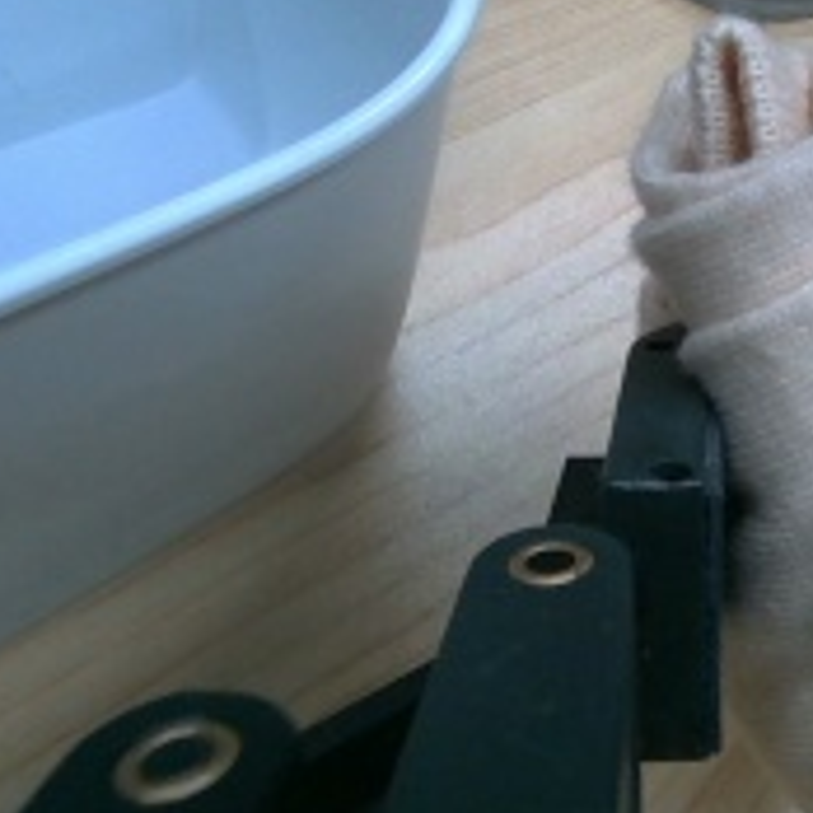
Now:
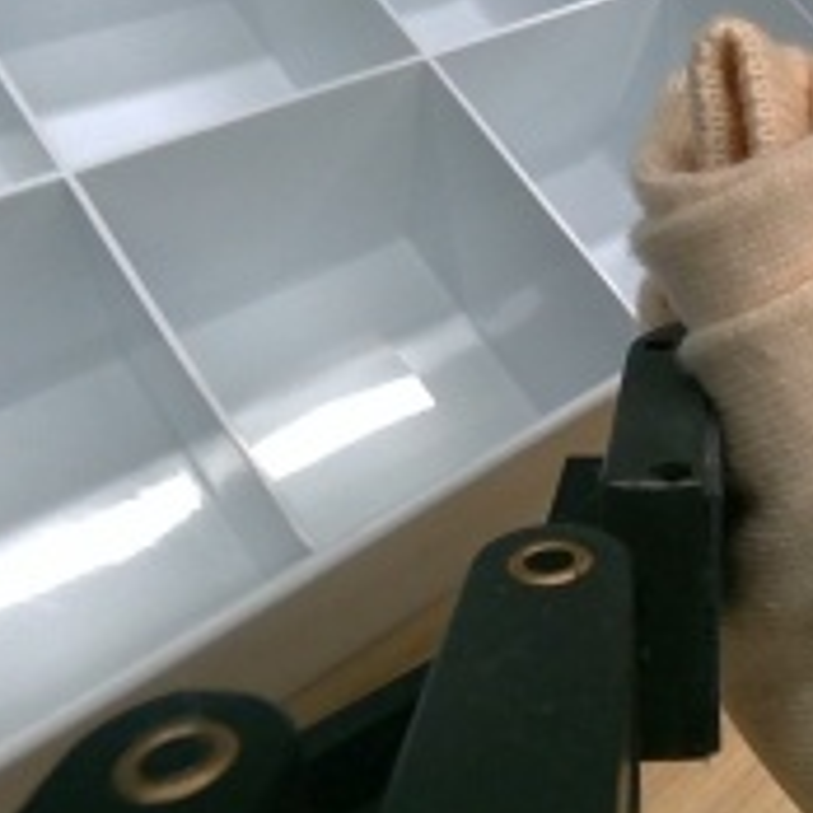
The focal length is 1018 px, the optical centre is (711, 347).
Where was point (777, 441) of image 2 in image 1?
moved
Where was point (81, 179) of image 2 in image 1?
out of view
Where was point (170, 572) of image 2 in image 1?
out of view
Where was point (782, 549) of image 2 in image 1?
moved
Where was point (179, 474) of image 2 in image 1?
out of view
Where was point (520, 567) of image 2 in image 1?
on the gripper
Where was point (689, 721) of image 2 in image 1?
on the gripper
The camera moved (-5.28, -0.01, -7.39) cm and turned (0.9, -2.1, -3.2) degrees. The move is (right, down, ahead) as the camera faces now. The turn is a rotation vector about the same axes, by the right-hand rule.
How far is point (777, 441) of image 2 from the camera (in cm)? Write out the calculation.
Same point in image 1: it moved, so can't triangulate
Estimated depth ~ 8.5 cm
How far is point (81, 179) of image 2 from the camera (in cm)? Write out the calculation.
Same point in image 1: out of view, so can't triangulate
Estimated depth ~ 15.1 cm
